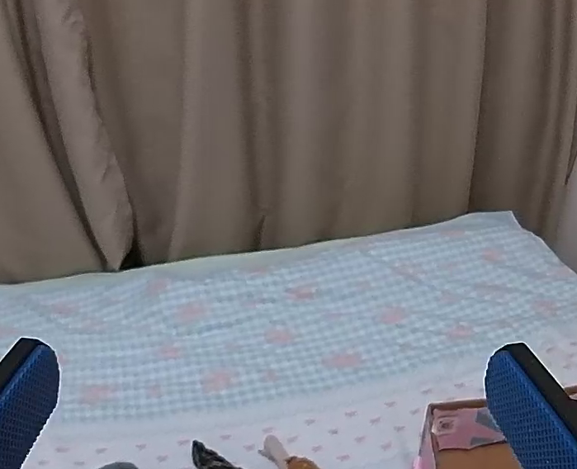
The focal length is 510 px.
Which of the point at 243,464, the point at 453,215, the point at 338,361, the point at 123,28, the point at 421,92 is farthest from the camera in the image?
the point at 453,215

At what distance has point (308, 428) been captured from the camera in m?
0.69

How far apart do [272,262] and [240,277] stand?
0.07 m

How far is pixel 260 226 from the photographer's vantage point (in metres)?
1.17

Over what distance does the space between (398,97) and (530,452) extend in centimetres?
97.4

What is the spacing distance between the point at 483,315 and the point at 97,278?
73.8 centimetres

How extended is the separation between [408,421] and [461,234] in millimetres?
463

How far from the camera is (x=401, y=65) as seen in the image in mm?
956

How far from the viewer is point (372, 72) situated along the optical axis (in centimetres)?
96.9

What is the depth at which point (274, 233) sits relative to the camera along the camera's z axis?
1.16m

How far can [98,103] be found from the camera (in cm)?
88.5

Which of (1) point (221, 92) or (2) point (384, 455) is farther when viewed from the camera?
(1) point (221, 92)

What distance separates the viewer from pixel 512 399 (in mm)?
101

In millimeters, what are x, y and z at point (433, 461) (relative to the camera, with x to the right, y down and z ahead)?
(168, 263, 531)

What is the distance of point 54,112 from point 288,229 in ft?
1.82

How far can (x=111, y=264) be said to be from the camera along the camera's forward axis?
3.342ft

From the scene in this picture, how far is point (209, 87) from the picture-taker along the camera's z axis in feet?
2.90

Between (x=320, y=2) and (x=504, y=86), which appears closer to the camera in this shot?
(x=320, y=2)

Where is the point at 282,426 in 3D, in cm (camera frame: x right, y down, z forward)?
(-0.7, 27.4, 69.2)

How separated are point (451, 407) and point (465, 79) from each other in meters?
0.71

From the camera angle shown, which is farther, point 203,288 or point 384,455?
point 203,288

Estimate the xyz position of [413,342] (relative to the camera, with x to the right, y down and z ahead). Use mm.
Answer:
(207, 179, 815)

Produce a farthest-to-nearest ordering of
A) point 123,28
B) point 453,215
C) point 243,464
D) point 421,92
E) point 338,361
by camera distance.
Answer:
point 453,215 > point 421,92 > point 123,28 > point 338,361 > point 243,464
